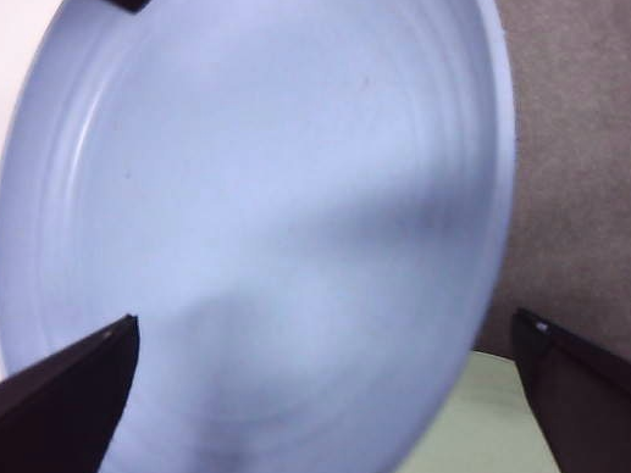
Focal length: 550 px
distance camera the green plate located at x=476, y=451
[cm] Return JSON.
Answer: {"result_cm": 31}
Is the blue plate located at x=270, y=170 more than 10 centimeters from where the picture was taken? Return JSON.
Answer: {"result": true}
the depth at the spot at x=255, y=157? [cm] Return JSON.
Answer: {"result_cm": 20}
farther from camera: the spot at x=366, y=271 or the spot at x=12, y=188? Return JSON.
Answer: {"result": "spot at x=12, y=188"}
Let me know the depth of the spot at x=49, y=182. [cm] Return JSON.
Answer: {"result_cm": 23}
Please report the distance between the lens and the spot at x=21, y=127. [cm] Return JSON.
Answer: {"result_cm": 23}
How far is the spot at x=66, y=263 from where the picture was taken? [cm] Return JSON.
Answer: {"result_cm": 23}
